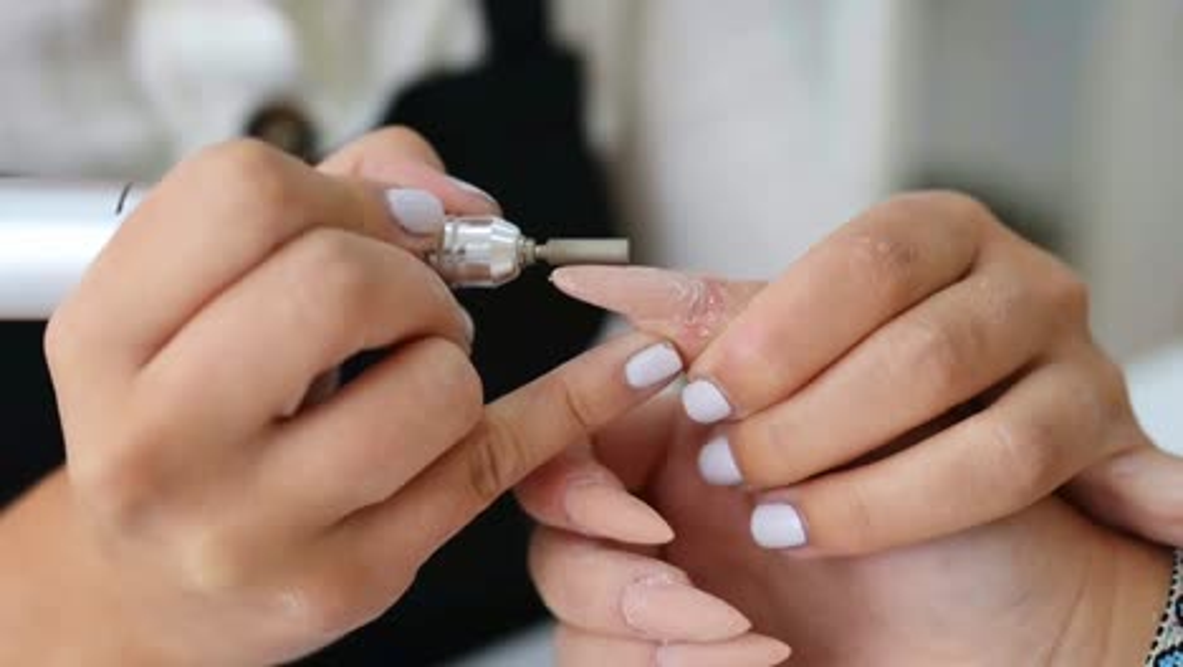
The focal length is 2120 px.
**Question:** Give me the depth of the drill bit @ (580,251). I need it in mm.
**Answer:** 346 mm.

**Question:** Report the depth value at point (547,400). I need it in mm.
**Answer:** 349 mm.

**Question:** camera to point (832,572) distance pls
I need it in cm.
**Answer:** Roughly 38.2 cm from the viewpoint.

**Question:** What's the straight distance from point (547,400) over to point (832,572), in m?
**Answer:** Estimated: 0.068 m.

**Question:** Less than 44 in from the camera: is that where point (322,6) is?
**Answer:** yes

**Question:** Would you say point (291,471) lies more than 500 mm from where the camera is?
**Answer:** no

